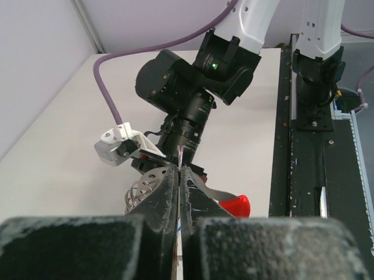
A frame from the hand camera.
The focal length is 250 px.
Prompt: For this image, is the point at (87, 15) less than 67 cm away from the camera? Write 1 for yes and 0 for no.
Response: 0

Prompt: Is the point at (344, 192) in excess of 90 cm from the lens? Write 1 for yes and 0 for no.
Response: 0

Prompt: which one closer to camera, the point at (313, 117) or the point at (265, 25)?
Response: the point at (265, 25)

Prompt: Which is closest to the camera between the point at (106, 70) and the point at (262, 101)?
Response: the point at (262, 101)

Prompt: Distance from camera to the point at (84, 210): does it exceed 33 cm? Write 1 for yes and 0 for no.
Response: 1

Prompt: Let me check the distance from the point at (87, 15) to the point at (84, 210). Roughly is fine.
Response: 75 cm

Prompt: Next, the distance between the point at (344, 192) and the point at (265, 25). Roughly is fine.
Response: 32 cm

